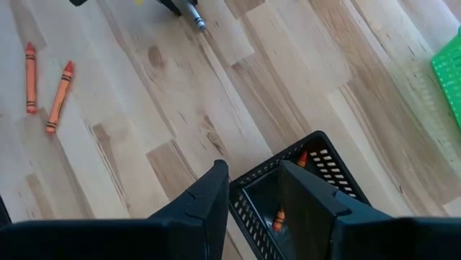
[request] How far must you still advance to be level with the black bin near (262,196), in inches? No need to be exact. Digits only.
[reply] 5
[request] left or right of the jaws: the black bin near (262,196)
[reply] right
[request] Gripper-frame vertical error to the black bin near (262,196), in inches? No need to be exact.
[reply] 4 down
